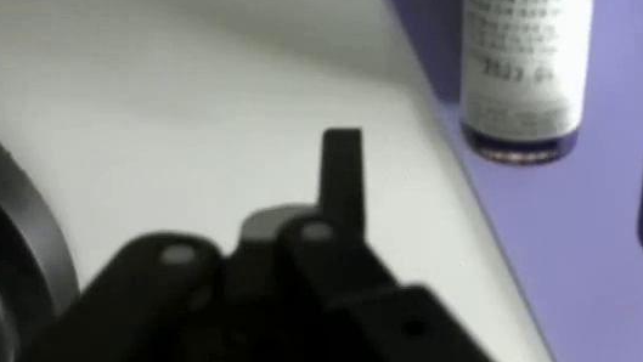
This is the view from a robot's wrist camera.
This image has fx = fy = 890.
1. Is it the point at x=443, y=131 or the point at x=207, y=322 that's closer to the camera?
The point at x=207, y=322.
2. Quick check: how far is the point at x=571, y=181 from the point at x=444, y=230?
3 cm.
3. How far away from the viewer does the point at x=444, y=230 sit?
21 cm.
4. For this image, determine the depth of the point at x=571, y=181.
20 cm.
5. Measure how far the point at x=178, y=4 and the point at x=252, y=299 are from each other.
9 cm.
